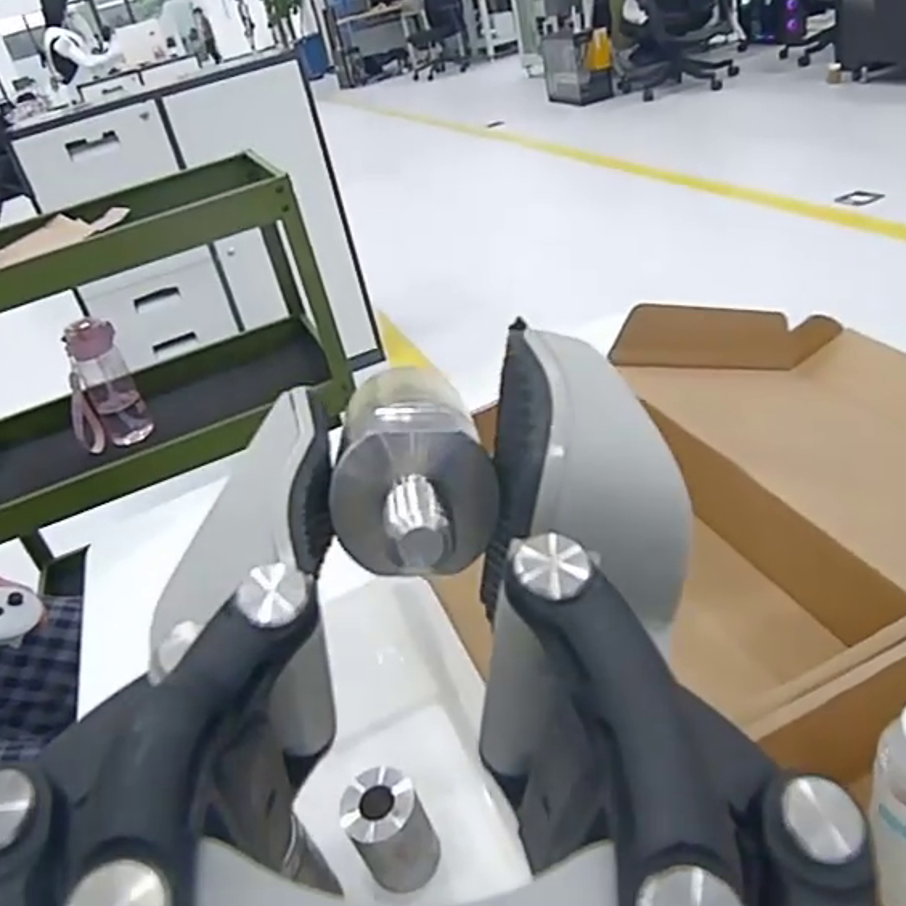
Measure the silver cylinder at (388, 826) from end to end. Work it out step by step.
Actual size ≈ 6.3 cm
Endpoints: (363, 773), (418, 889)
Size in the image = √((418 − 363)² + (889 − 773)²) = 128 px
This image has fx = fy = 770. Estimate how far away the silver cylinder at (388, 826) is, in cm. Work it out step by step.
Distance from the camera = focal length × actual size / size in the image = 770 × 6.3 / 128 = 37.9 cm
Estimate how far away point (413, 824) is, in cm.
35.9
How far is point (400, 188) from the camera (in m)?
3.88
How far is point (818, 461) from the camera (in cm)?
48.9
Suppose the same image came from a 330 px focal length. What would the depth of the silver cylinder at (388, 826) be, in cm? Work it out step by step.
Distance from the camera = focal length × actual size / size in the image = 330 × 6.3 / 128 = 16.2 cm
